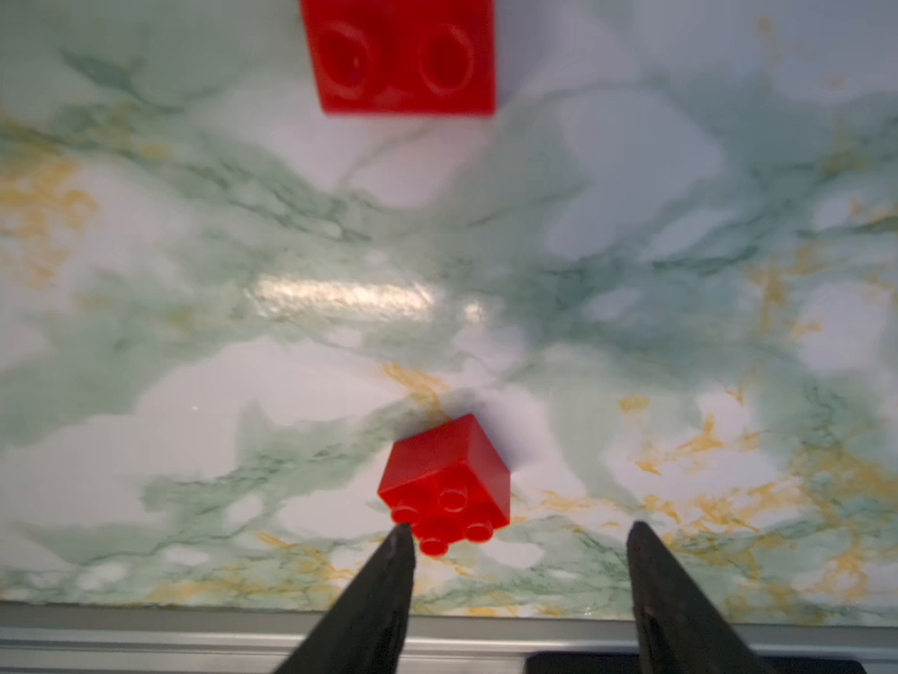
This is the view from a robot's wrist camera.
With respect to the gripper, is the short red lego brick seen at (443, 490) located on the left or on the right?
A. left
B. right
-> A. left
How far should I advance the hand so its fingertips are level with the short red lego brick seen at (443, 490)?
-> 19mm
